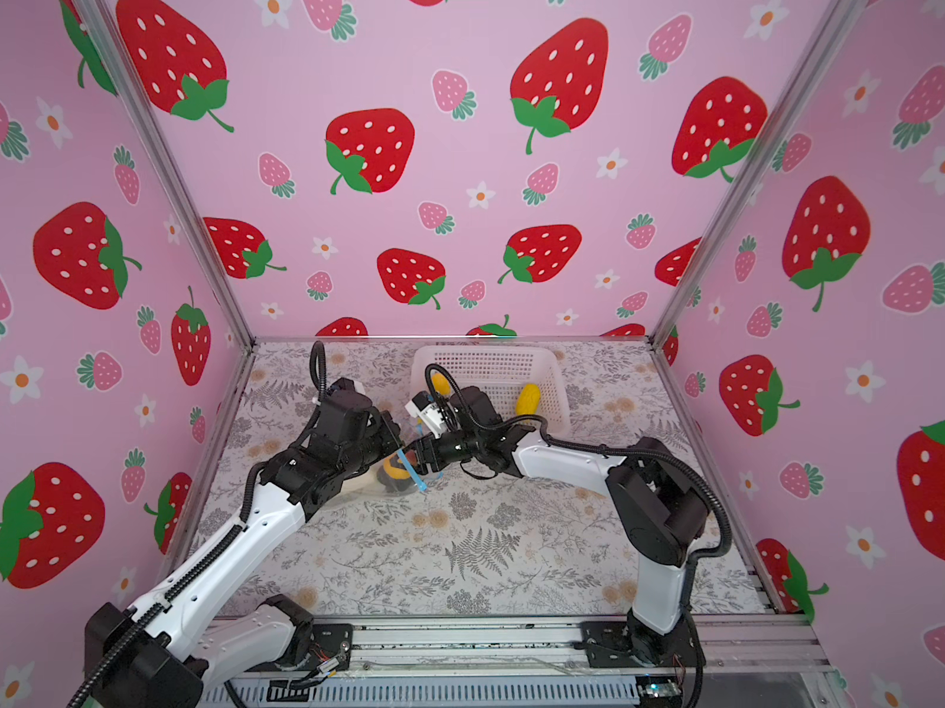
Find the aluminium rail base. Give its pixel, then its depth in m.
(740, 662), 0.740 m
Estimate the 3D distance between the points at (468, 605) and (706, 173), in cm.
101.4
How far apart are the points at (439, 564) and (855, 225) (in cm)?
91.6
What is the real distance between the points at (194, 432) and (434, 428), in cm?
60.2
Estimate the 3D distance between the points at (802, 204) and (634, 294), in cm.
40.7
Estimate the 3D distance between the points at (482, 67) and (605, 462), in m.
0.720
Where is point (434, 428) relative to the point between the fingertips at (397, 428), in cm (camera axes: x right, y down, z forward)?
6.8, 0.2, 2.0
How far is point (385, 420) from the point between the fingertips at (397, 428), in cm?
11.2
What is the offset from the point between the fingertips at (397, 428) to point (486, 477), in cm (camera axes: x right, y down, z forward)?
16.2, 9.2, 0.8
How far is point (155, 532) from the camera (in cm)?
86.3
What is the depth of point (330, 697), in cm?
71.3
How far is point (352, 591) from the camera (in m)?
0.821
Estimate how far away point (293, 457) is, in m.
0.548
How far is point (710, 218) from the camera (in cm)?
99.7
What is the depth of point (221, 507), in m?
0.922
